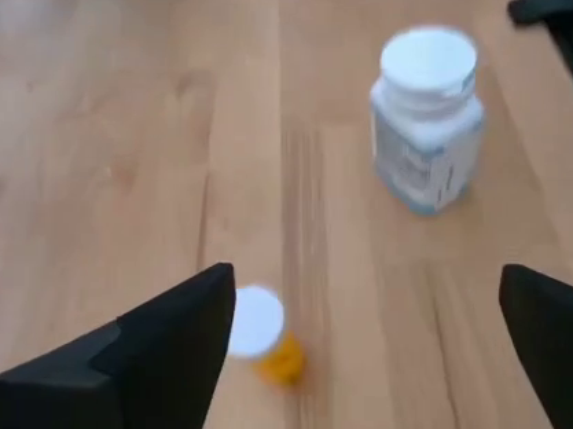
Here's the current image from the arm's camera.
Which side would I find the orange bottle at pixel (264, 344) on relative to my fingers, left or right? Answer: left
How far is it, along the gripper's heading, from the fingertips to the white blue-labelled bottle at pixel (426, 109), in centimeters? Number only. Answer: 8.8
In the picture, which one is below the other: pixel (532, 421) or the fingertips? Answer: Pixel (532, 421).
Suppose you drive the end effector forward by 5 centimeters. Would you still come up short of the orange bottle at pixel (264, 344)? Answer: No.
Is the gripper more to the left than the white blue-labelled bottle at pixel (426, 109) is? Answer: Yes.
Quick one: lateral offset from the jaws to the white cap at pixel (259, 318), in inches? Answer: left by 1.3
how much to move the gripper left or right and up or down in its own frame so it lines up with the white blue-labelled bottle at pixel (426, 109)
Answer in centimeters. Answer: right by 3.1, up by 3.3
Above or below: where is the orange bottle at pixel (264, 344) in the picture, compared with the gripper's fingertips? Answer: Below.
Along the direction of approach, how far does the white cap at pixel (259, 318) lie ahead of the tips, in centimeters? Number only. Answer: 3.6
